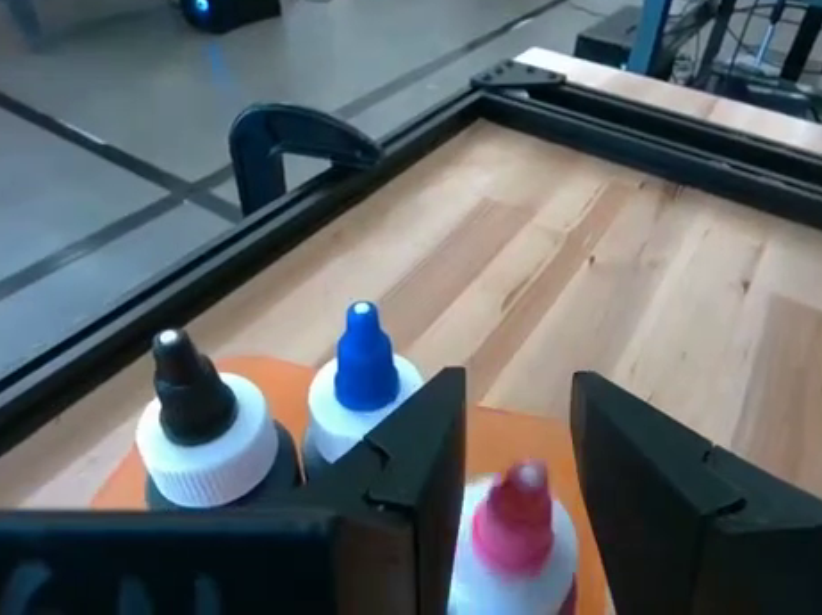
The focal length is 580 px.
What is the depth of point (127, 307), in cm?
27.9
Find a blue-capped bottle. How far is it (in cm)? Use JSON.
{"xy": [362, 375], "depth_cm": 12.9}
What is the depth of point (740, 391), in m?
0.28
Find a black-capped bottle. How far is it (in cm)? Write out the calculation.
Position in the image: (195, 426)
Edges: (140, 422), (270, 414)
Apparent size = √((270 - 140)² + (422 - 414)²) = 130 px
Physical size ≈ 3.0 cm
Depth = focal length · physical size / apparent size = 580 · 3.0 / 130 = 13.4 cm
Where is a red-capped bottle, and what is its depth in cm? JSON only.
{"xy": [516, 519], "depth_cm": 10.5}
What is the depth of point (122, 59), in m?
2.63
